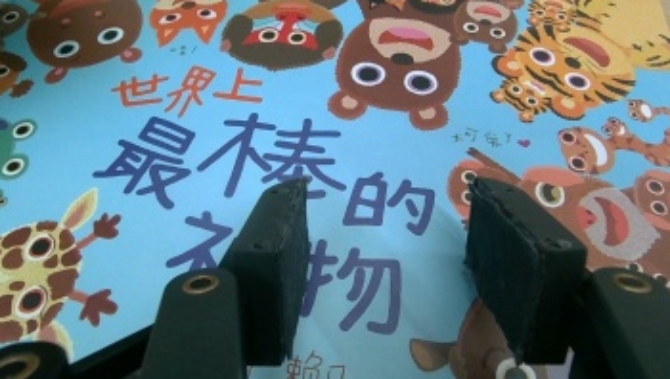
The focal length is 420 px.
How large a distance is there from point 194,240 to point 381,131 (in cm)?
6.4

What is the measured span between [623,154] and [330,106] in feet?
0.30

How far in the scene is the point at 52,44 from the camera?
6.25 inches

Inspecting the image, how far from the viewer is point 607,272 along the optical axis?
63mm

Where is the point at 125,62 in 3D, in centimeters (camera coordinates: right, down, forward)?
(-7.5, -4.6, 15.2)

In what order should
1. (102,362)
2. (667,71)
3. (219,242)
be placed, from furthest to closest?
(667,71), (219,242), (102,362)

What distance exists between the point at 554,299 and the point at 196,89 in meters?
0.12

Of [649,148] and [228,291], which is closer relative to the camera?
[228,291]

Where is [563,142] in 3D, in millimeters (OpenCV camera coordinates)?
(71, -15, 125)

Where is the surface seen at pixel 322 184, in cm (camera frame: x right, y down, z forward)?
(-0.3, -0.1, 12.2)

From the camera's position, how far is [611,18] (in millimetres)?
154

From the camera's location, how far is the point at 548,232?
0.220 ft

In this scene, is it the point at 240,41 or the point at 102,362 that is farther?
the point at 240,41

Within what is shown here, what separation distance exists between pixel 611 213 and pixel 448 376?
6.5cm

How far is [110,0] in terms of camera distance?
17.1 centimetres

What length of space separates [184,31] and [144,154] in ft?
0.19

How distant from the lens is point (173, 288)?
0.216 ft

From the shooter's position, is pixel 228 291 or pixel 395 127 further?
pixel 395 127

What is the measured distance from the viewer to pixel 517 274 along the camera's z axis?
69 mm

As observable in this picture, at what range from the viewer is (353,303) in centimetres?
10.4

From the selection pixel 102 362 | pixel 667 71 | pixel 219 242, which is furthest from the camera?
pixel 667 71

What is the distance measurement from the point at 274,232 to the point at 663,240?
0.345ft

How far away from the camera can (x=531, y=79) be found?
0.457ft
